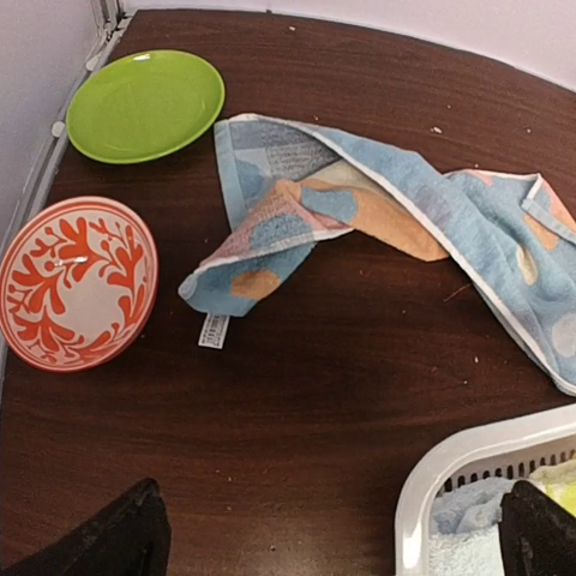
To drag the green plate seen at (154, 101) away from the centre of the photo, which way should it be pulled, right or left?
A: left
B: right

A

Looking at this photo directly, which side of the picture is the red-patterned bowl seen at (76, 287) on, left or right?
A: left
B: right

A

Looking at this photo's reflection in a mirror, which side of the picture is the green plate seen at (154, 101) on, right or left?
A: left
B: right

B

